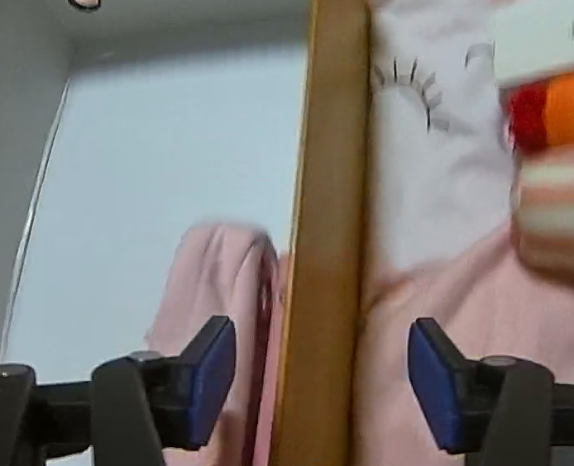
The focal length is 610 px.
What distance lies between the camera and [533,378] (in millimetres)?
93

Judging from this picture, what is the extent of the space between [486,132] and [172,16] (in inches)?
8.59

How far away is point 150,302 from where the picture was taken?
1.098 ft

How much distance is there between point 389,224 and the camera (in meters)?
0.310

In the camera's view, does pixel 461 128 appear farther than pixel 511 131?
Yes

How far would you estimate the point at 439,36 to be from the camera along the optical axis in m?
0.327

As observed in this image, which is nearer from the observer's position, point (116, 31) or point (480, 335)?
point (480, 335)

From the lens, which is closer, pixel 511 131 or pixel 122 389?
pixel 122 389

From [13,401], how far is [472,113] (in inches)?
11.04

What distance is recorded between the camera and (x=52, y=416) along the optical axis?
0.092 m

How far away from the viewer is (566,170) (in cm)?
23.7

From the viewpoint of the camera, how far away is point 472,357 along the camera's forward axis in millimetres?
262

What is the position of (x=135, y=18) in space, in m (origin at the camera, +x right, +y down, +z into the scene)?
(-0.104, -0.143, 0.393)

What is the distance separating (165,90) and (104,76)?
0.181 feet

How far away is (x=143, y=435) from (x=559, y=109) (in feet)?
0.808

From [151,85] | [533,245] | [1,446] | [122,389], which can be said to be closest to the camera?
[1,446]

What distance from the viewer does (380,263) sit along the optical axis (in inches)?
11.91

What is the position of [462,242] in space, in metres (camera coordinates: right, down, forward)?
(0.084, 0.005, 0.290)

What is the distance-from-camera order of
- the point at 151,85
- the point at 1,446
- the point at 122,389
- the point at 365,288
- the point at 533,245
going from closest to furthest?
the point at 1,446 < the point at 122,389 < the point at 533,245 < the point at 365,288 < the point at 151,85

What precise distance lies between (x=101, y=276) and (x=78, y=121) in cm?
11.7

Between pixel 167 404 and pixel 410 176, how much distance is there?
23.6 centimetres

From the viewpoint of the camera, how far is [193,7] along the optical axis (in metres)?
0.378

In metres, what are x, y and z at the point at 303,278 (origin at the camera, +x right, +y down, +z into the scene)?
(0.006, 0.015, 0.207)
